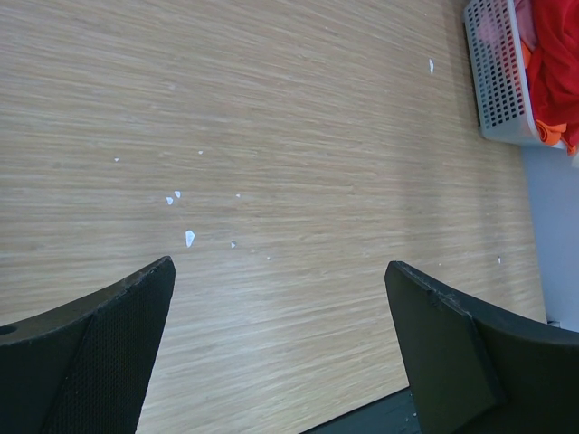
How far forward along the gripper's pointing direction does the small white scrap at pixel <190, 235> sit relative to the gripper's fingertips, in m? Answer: ~0.131 m
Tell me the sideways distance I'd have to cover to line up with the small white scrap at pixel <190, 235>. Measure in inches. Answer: Left 3.7 in
